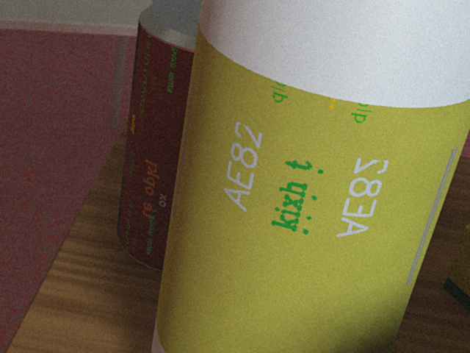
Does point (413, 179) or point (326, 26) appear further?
point (413, 179)

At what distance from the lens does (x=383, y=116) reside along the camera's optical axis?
0.197 m

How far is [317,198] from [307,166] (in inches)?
0.40

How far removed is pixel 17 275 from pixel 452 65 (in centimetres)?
152.3

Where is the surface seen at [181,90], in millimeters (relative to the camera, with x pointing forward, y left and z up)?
(319, 22, 36)

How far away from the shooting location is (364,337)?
9.51 inches

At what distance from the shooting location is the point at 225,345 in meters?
0.242

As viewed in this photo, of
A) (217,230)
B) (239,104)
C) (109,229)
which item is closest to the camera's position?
(239,104)

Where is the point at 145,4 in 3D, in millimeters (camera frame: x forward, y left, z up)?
(1837, 217, 416)

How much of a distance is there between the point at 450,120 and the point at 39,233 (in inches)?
64.08

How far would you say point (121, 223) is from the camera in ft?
1.228

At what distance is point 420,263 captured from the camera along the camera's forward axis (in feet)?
0.808

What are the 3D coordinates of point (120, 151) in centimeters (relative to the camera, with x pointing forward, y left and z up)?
(46.8, 7.0, 1.5)

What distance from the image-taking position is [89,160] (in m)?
2.064

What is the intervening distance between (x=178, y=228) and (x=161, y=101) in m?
0.094

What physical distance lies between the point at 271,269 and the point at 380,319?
0.143ft

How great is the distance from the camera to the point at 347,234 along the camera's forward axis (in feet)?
0.706

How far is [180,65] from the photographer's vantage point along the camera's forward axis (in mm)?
314

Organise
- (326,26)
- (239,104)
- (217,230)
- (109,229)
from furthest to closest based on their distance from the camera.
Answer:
(109,229)
(217,230)
(239,104)
(326,26)

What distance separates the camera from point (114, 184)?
1.424 ft

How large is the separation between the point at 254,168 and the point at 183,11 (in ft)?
0.481

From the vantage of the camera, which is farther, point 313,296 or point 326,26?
point 313,296

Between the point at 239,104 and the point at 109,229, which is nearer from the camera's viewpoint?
the point at 239,104
